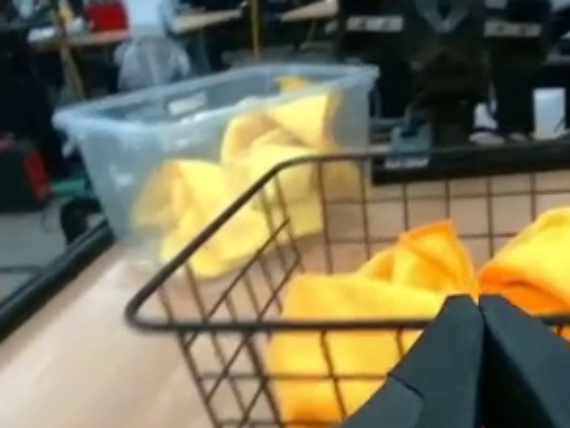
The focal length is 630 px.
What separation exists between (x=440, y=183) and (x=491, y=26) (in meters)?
0.231

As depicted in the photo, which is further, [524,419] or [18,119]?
[18,119]

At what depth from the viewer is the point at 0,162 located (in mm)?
3962

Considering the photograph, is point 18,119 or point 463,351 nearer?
point 463,351

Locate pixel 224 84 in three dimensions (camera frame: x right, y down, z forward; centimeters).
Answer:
(-6.2, -14.2, 72.4)

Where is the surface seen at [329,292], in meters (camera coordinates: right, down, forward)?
(0.025, 0.043, 0.343)

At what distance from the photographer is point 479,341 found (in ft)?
0.270

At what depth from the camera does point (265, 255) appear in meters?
0.603

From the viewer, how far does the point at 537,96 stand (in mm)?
1169

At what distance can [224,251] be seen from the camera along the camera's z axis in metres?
0.579

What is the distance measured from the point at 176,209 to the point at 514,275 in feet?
1.110

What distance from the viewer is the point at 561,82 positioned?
1.090m

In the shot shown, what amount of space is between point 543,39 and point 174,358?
1.311ft

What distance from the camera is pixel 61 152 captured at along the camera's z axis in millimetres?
4427

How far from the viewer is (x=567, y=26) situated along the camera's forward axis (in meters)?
1.310

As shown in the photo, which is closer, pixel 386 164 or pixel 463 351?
pixel 463 351

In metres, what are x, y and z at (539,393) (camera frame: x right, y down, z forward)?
(0.028, 0.020, 0.066)

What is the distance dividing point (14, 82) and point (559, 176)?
416.0 centimetres

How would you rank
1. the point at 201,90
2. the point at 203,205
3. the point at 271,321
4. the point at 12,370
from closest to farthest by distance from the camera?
the point at 271,321
the point at 12,370
the point at 203,205
the point at 201,90

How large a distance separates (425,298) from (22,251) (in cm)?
339.9

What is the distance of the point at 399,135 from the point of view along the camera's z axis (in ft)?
2.729

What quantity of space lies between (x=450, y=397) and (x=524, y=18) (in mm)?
534

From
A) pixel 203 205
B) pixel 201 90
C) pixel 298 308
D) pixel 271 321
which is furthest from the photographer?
pixel 201 90
